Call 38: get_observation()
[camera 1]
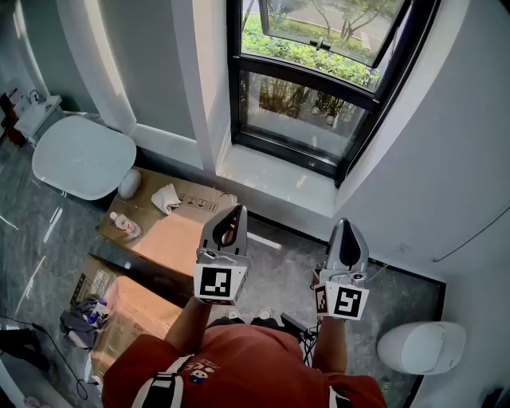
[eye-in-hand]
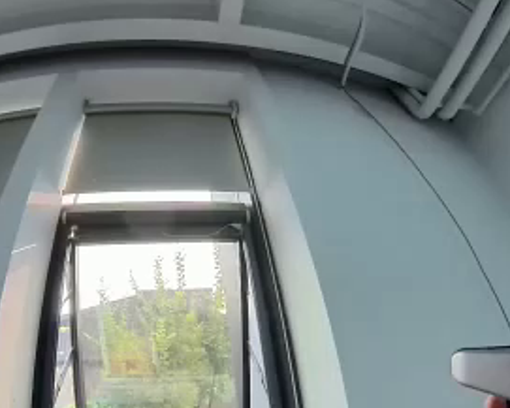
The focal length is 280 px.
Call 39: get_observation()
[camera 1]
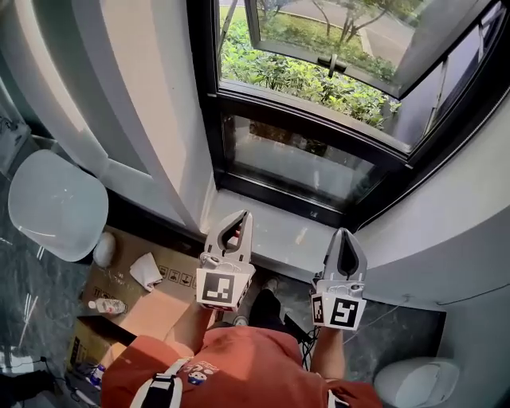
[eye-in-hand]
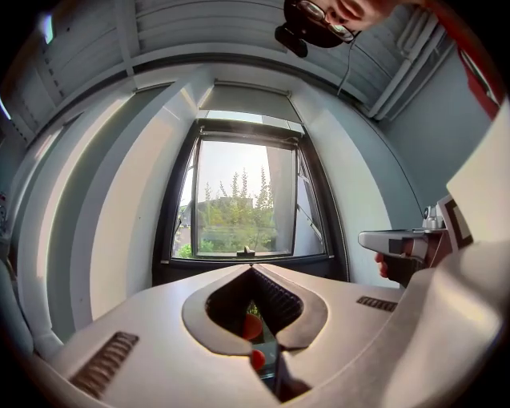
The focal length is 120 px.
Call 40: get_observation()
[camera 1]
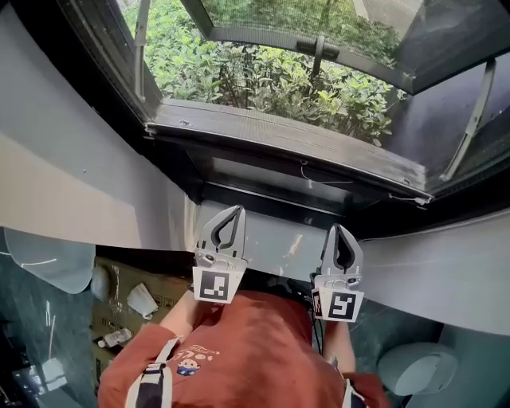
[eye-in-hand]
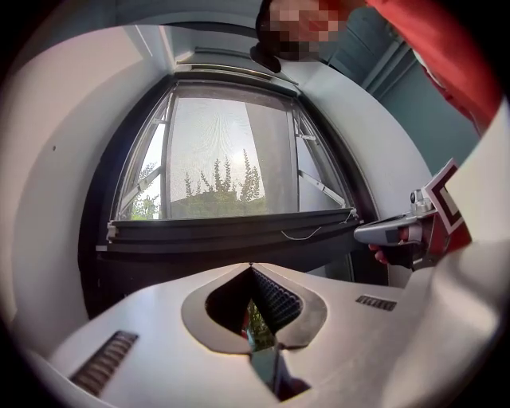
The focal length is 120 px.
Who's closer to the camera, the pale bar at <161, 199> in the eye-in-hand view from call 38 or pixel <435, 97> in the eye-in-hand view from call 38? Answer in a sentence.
Looking at the pale bar at <161, 199> in the eye-in-hand view from call 38 and pixel <435, 97> in the eye-in-hand view from call 38, what sits nearer the lens is the pale bar at <161, 199> in the eye-in-hand view from call 38.
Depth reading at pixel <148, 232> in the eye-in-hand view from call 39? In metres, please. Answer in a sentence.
Pixel <148, 232> in the eye-in-hand view from call 39 sits 0.293m from the camera.
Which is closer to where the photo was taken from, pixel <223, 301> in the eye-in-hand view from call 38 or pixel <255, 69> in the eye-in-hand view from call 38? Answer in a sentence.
Between pixel <223, 301> in the eye-in-hand view from call 38 and pixel <255, 69> in the eye-in-hand view from call 38, the one more in the foreground is pixel <223, 301> in the eye-in-hand view from call 38.
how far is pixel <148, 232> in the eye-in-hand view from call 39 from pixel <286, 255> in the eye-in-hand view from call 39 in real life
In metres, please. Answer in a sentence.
distance from pixel <286, 255> in the eye-in-hand view from call 39 to pixel <148, 232> in the eye-in-hand view from call 39 is roughly 0.782m
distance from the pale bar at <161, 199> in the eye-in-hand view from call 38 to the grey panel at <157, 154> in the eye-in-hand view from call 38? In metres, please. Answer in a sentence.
Between the pale bar at <161, 199> in the eye-in-hand view from call 38 and the grey panel at <157, 154> in the eye-in-hand view from call 38, the distance is 0.244m.
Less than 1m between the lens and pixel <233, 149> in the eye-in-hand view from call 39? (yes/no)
Yes
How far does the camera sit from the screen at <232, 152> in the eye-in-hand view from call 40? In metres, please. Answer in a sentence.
The depth of the screen at <232, 152> in the eye-in-hand view from call 40 is 0.561m.
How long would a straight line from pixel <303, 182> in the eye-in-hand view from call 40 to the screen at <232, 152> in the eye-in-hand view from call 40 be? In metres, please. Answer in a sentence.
The distance from pixel <303, 182> in the eye-in-hand view from call 40 to the screen at <232, 152> in the eye-in-hand view from call 40 is 0.403m.
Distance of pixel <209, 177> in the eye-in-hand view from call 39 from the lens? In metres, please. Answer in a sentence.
From the lens, pixel <209, 177> in the eye-in-hand view from call 39 is about 0.731m away.
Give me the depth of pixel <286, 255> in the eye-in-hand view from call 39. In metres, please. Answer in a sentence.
In camera coordinates, pixel <286, 255> in the eye-in-hand view from call 39 has a depth of 0.787m.
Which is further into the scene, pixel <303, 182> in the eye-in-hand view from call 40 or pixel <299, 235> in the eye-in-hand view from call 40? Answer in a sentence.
Of pixel <303, 182> in the eye-in-hand view from call 40 and pixel <299, 235> in the eye-in-hand view from call 40, the more distant from the viewpoint is pixel <303, 182> in the eye-in-hand view from call 40.
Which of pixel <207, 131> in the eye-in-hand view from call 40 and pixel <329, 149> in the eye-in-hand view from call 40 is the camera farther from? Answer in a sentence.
Between pixel <207, 131> in the eye-in-hand view from call 40 and pixel <329, 149> in the eye-in-hand view from call 40, the object deeper in the scene is pixel <207, 131> in the eye-in-hand view from call 40.
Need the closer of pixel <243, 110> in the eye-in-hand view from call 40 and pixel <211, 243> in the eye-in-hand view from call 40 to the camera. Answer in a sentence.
Out of pixel <243, 110> in the eye-in-hand view from call 40 and pixel <211, 243> in the eye-in-hand view from call 40, closest to the camera is pixel <211, 243> in the eye-in-hand view from call 40.
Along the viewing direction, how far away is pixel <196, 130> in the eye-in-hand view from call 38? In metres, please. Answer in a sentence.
Pixel <196, 130> in the eye-in-hand view from call 38 has a depth from the camera of 1.384m.
